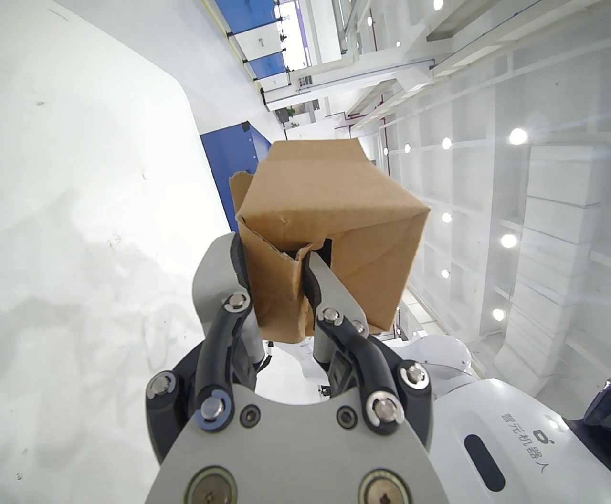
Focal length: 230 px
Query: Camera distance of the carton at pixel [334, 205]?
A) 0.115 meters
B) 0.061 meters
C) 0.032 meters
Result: A)
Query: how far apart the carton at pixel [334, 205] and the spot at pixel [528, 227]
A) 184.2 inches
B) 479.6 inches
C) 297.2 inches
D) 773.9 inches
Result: A)
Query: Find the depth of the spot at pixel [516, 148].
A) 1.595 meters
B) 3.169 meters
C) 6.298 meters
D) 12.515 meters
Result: B)
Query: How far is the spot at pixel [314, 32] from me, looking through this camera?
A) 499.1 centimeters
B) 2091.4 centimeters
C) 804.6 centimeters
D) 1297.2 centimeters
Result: A)
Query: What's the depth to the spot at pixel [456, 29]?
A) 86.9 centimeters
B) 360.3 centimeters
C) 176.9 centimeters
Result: B)
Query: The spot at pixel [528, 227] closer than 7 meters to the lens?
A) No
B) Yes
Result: B)
